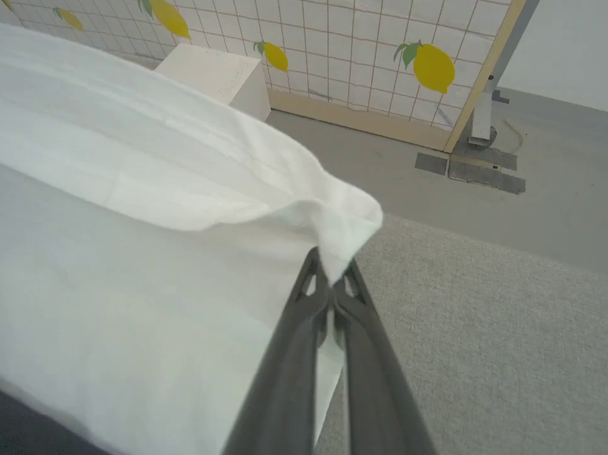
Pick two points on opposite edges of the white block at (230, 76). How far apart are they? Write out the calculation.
Real size ≈ 24.2 cm
Endpoints: (173, 51), (267, 93)
Size in the image = √((267 - 173)² + (93 - 51)²) = 103 px
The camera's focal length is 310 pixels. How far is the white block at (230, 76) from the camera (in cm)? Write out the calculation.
Depth = focal length · real size / size in the image = 310 · 24.2 / 103 = 72.8 cm
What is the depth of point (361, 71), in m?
0.644
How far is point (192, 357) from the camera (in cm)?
19.5
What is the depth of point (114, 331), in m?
0.203
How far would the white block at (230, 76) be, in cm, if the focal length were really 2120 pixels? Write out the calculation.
Depth = focal length · real size / size in the image = 2120 · 24.2 / 103 = 498.1 cm
